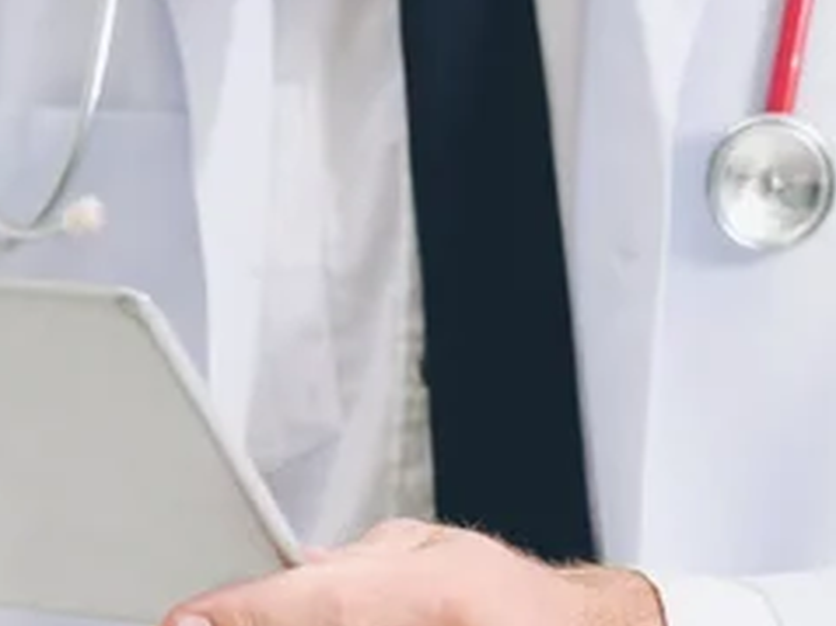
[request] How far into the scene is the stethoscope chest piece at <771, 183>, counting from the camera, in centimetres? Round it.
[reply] 122 cm.
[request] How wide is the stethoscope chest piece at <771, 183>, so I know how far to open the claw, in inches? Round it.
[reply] About 2 in across.
